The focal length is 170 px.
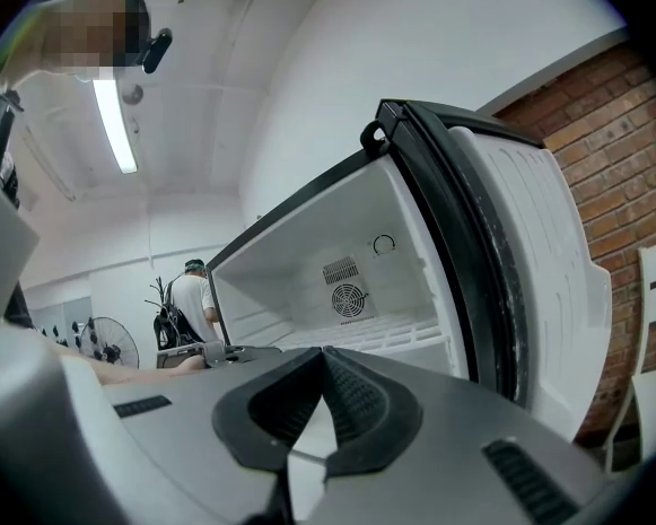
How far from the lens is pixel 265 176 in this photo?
1.575 m

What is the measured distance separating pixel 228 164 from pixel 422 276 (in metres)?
2.822

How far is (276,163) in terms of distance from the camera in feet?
4.464

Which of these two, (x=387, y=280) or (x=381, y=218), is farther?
(x=387, y=280)

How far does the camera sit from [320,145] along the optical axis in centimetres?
90.0

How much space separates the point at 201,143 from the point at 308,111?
5.768 ft

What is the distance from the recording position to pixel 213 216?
2.339m

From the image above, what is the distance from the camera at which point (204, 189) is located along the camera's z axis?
2343mm

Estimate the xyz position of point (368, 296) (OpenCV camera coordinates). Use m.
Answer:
(0.092, 0.076, 0.375)

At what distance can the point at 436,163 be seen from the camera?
10.1 centimetres

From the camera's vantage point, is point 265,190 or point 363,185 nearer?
point 363,185

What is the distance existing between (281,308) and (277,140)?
149.4cm

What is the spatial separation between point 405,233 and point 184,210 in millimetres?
3080

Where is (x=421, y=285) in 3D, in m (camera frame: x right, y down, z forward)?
(0.190, 0.045, 0.322)

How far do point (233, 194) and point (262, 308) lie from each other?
2.946 metres

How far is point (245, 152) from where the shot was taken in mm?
2010

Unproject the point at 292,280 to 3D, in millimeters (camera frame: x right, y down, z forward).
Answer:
(-100, 52, 478)

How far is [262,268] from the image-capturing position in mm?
371

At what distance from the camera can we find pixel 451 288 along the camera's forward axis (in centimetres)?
13.5

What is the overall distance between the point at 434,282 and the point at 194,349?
297 mm

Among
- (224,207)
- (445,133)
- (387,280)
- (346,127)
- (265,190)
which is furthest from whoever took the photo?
(224,207)

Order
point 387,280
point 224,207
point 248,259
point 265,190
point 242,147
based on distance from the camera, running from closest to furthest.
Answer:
point 248,259
point 387,280
point 265,190
point 242,147
point 224,207

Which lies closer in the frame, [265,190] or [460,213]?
[460,213]
